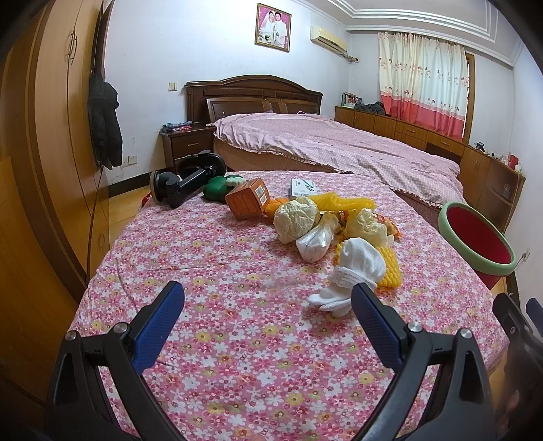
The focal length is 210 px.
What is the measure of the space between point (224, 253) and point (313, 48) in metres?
3.399

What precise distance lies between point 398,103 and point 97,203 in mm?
3801

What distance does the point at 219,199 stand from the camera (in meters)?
0.370

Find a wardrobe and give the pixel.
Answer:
[41, 170]

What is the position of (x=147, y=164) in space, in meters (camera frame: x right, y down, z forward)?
(-1.186, -0.590, 1.736)

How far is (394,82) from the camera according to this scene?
2300 millimetres

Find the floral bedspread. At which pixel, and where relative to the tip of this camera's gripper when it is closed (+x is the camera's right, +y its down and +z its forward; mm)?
[221,305], offset (-47, 45, 59)

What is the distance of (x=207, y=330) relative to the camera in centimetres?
16.5

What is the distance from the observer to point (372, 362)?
0.440 feet

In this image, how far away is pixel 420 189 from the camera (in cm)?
70.2

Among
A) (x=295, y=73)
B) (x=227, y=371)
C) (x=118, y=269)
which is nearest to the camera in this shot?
(x=227, y=371)

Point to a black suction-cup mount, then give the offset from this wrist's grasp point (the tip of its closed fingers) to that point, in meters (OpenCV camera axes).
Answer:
(183, 187), offset (-0.153, -0.102, 0.220)

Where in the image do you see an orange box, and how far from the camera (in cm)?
(246,200), 29.8 cm

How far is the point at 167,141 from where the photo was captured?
61.60 inches

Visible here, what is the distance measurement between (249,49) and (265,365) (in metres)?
2.675

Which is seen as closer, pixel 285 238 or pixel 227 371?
pixel 227 371

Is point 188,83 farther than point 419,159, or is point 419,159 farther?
point 188,83

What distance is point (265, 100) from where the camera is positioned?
2158 mm

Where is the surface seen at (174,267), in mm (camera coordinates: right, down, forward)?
(-113, 52, 227)

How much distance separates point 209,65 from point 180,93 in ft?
1.425

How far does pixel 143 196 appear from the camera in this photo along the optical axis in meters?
1.619
